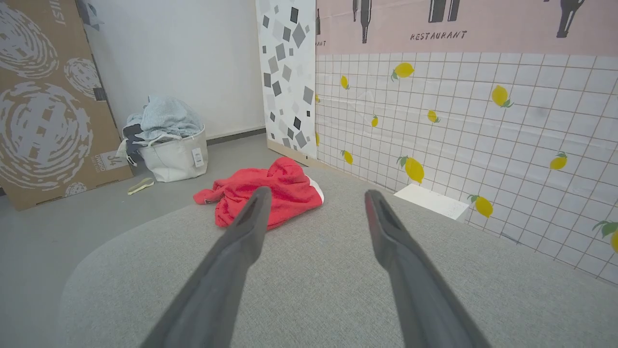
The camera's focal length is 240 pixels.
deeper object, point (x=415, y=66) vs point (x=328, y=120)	point (x=328, y=120)
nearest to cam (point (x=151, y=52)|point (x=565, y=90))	point (x=565, y=90)
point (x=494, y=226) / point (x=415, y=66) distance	59.9 cm
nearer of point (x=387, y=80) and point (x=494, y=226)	point (x=494, y=226)
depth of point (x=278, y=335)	22.4 cm
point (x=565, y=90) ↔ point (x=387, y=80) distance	50.8 cm
